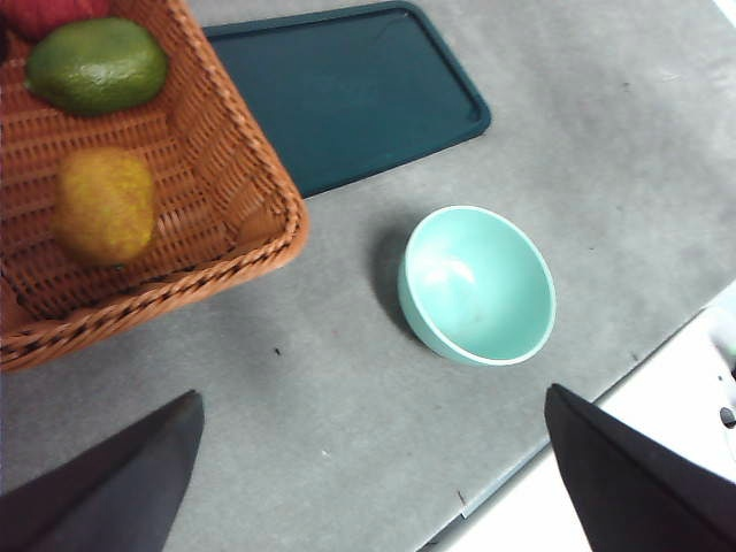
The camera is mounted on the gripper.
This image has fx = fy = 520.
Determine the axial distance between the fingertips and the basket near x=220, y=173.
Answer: The fingertips would come level with the basket near x=220, y=173 after a forward move of 24.7cm.
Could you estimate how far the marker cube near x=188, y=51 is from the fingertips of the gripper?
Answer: This image doesn't seem to have a marker cube in it.
